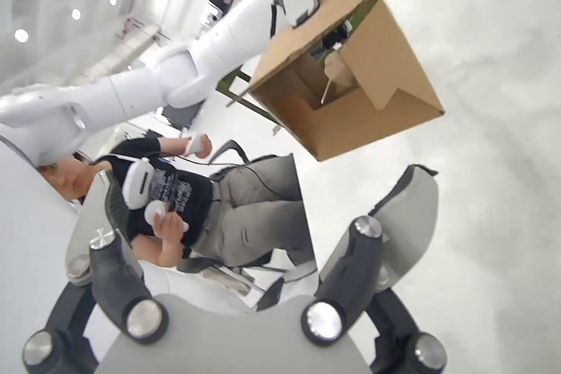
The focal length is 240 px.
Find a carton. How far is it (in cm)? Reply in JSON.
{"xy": [371, 89], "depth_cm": 10.6}
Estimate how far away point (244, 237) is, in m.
0.749
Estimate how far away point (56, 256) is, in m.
0.280
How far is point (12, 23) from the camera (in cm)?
321.3
